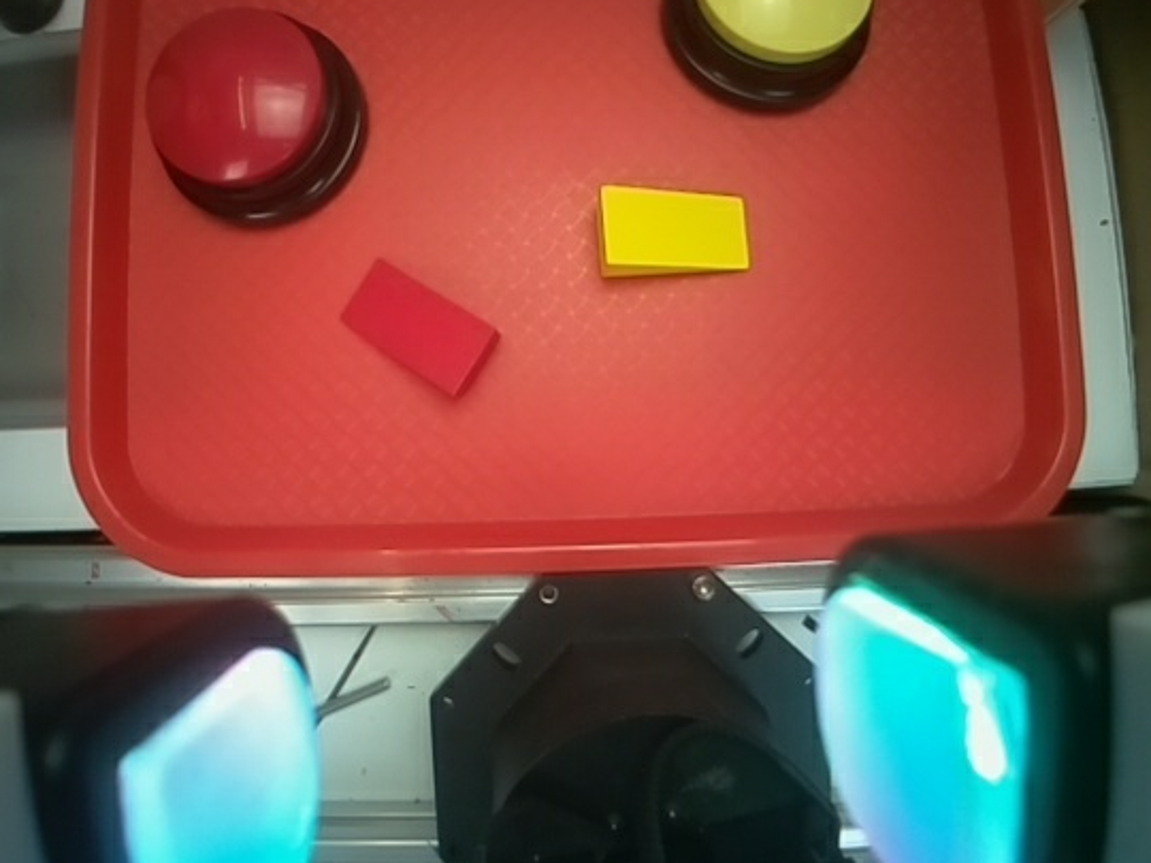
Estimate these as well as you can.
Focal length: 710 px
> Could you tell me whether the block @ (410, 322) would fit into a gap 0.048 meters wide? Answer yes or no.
yes
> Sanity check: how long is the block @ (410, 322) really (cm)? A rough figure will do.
6 centimeters
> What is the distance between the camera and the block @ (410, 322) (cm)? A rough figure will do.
28 centimeters
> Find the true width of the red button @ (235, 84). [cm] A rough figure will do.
7 centimeters
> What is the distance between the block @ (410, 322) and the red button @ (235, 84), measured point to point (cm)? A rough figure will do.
11 centimeters
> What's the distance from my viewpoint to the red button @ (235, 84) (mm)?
256 millimeters
